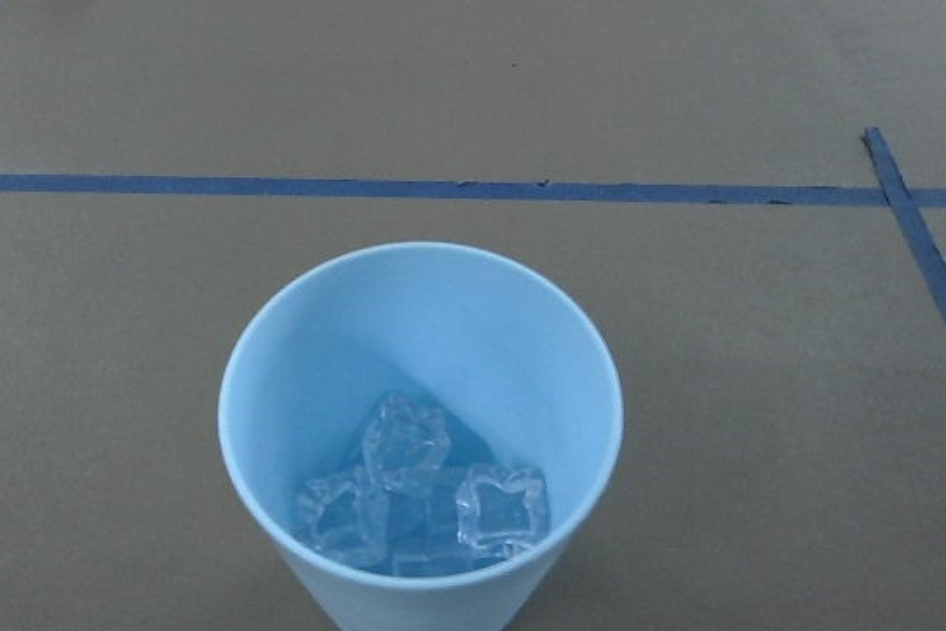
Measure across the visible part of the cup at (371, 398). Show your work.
Physical size ≈ 7.5 cm
Edges: (260, 312), (564, 548)
Size in the image = √((564 − 260)² + (548 − 312)²) = 385 px
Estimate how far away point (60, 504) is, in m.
0.23
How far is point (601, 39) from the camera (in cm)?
37.6
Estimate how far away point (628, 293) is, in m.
0.28
